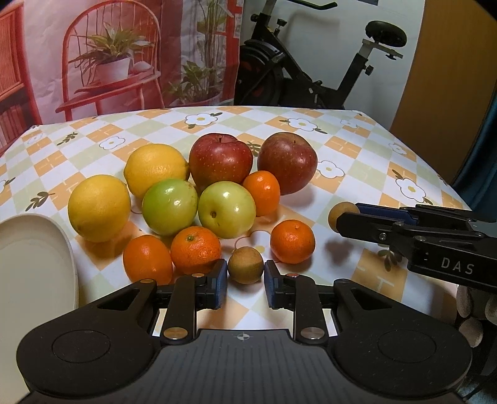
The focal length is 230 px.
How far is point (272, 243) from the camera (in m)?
0.179
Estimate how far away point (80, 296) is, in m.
0.144
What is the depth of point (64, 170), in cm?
25.5
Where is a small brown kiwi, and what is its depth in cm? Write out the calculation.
Pixel: (245, 264)
Opposite edges: (245, 246), (245, 284)
Size in pixels = 284 - 246 = 38 px
Real size: about 2.6 cm
Depth = focal length * real size / size in pixels = 230 * 2.6 / 38 = 15.7 cm
